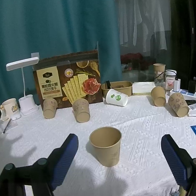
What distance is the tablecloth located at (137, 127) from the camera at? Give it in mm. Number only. 447
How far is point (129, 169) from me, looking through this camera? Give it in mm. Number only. 289
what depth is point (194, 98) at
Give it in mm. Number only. 516
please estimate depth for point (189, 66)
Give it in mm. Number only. 979
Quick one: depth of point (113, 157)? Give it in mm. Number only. 292
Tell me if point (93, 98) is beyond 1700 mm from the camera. no
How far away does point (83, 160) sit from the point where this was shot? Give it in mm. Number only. 355
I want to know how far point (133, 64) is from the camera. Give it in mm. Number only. 1062
